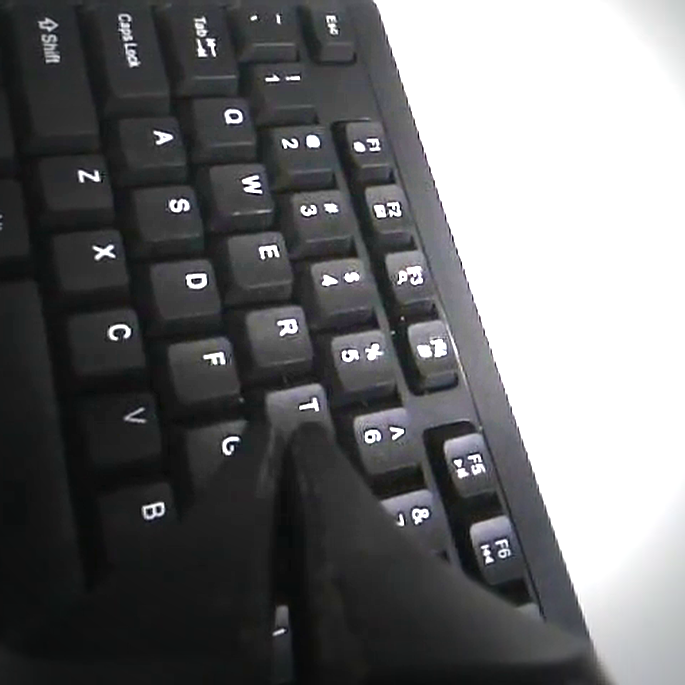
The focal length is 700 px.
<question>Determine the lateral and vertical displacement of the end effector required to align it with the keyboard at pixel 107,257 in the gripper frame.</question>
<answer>3.8 cm left, 3.0 cm up</answer>
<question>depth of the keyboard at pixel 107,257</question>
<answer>15.7 cm</answer>
